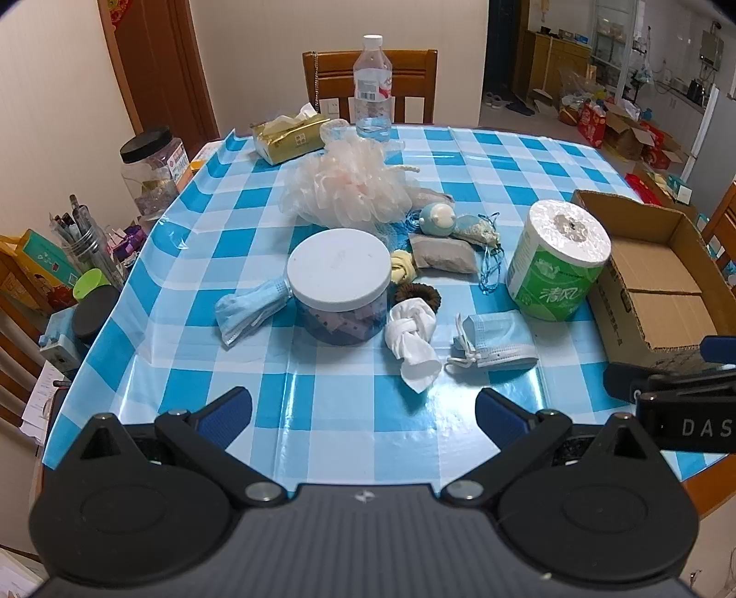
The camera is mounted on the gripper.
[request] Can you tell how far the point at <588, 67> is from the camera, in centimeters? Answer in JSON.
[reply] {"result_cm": 249.6}
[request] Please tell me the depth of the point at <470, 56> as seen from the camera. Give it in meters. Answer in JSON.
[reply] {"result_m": 1.626}
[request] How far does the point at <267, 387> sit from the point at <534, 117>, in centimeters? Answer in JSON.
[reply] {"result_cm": 359.6}
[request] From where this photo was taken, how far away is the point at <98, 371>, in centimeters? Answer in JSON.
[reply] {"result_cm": 25.7}
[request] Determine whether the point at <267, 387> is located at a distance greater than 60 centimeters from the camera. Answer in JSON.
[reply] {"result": false}
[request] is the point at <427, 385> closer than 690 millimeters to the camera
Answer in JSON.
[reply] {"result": true}
